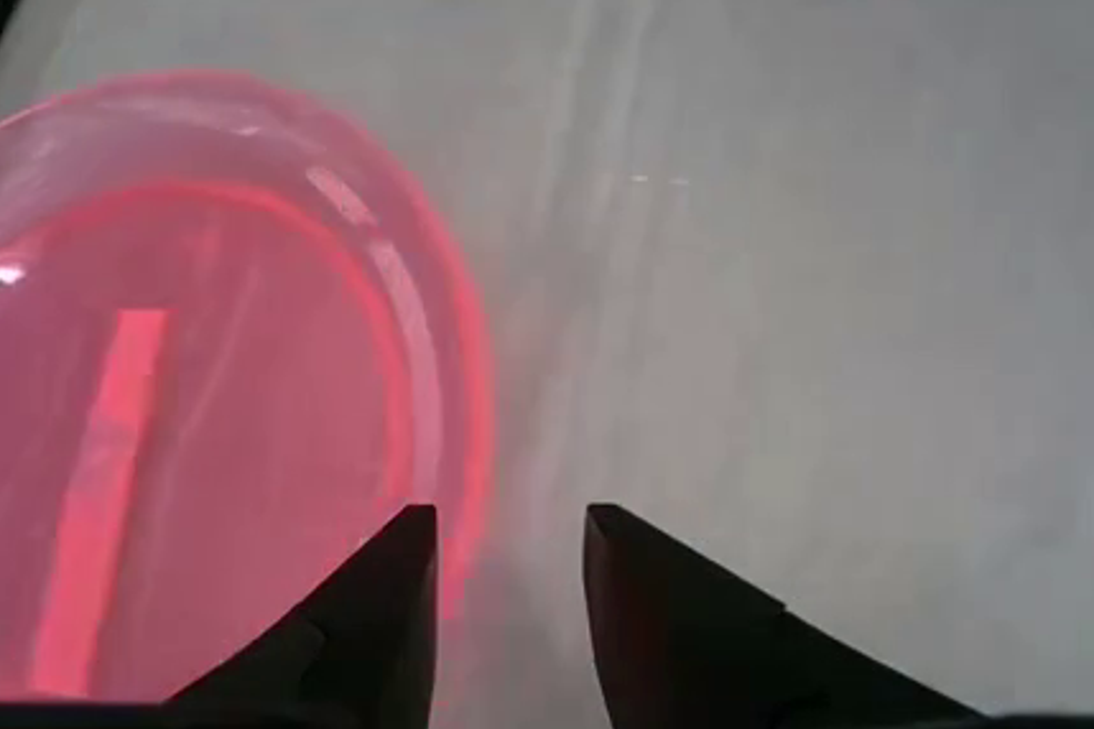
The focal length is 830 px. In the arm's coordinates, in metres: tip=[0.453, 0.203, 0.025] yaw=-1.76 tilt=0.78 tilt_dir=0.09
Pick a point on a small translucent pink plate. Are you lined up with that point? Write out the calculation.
Small translucent pink plate: at (93, 411)
Spot straight below the gripper: (539, 574)
Offset right in the image ≈ -0.088 m
Offset up in the image ≈ 0.036 m
Image right, in the arm's axes = (cos(yaw), sin(yaw)) = (cos(-1.76), sin(-1.76)) = (-0.188, -0.982)
Image up, in the arm's axes = (-sin(yaw), cos(yaw)) = (0.982, -0.188)
Move = offset right * image right + offset up * image up = -0.088 * (-0.188, -0.982) + 0.036 * (0.982, -0.188) = (0.052, 0.080) m
Target = tip + move = (0.453, 0.203) + (0.052, 0.080) = (0.505, 0.283) m
Length of the move = sqrt(0.052^2 + 0.080^2) = 0.095 m
Lined up (within 0.02 m)? 0.095 >= 0.02, so no
